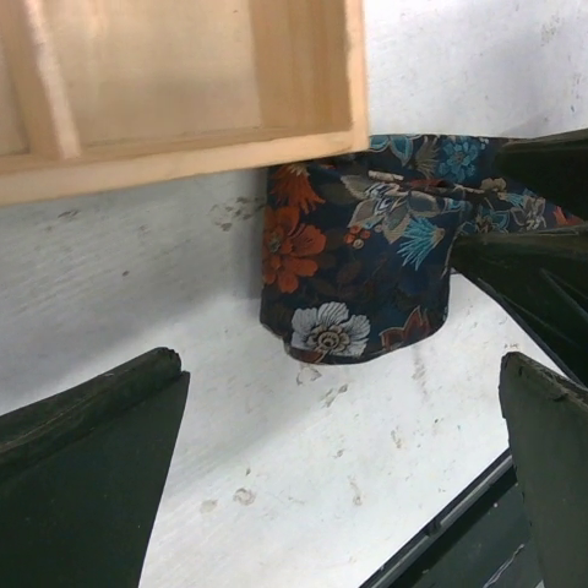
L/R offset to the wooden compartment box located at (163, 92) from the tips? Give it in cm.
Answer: 5.7 centimetres left.
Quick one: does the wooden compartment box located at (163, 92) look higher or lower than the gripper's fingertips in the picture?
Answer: Higher.
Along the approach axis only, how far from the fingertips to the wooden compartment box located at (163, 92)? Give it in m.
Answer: 0.075 metres.
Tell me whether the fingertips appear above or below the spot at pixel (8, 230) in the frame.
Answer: Below.
